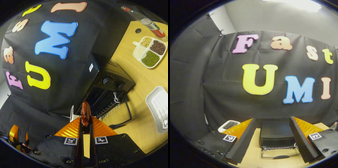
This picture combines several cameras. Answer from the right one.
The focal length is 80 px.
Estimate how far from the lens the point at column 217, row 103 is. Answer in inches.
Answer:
~30.5 inches
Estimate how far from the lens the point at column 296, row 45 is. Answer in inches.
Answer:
~27.5 inches
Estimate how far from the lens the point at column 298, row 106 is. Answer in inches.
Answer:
~25.9 inches
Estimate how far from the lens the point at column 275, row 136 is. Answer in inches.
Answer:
~13.7 inches
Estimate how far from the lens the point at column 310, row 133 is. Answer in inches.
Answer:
~2.3 inches
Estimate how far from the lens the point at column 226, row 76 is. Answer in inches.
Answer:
~31.1 inches
